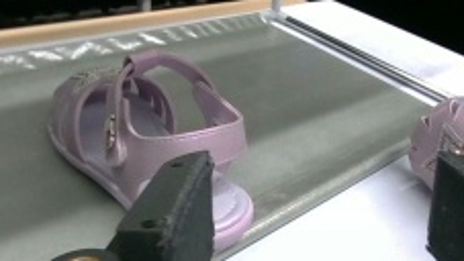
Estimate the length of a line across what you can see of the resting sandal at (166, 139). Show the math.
Actual span ≈ 7.7 cm
Edges: (119, 199), (211, 84)
Apparent span = sqrt((211 - 119)^2 + (199 - 84)^2) = 147 px
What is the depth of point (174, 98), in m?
0.344
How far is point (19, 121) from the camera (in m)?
0.293
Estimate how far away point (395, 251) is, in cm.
25.0
